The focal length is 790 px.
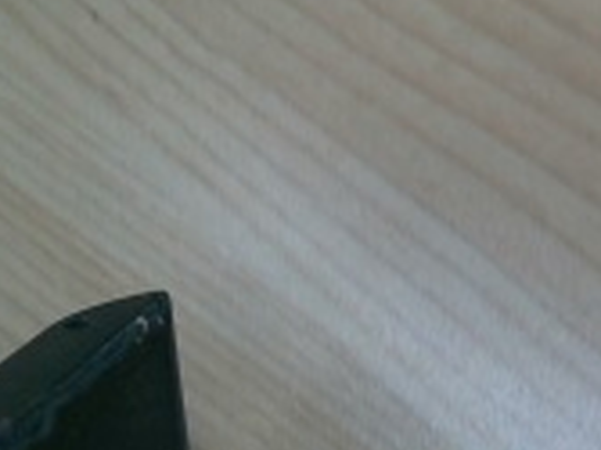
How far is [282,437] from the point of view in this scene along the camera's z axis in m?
0.111

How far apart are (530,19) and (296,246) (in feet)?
0.201

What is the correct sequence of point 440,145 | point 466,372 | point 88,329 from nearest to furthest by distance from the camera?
point 88,329
point 466,372
point 440,145

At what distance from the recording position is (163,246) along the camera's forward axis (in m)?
0.131

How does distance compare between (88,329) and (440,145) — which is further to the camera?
(440,145)

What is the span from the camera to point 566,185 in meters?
0.122

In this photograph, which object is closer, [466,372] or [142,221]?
[466,372]

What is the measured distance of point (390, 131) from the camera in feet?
0.441

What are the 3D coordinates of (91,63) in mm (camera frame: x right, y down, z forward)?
(-36, -29, 155)

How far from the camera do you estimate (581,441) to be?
0.330 feet

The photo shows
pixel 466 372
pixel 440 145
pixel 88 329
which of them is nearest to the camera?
pixel 88 329

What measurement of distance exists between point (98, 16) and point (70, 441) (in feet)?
0.354

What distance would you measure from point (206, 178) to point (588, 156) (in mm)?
63

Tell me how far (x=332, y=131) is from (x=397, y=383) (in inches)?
1.85

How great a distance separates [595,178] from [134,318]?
75 millimetres

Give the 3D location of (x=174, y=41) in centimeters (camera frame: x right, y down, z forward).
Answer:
(-2.2, -3.3, 15.4)

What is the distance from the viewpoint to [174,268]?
12.9cm

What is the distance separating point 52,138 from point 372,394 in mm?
74

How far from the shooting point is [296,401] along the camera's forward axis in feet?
0.371

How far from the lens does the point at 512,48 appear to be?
13.8 cm

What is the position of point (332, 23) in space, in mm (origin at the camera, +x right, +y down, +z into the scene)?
(7, -37, 150)

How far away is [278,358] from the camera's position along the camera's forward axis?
0.384ft

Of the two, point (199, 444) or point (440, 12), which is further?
point (440, 12)
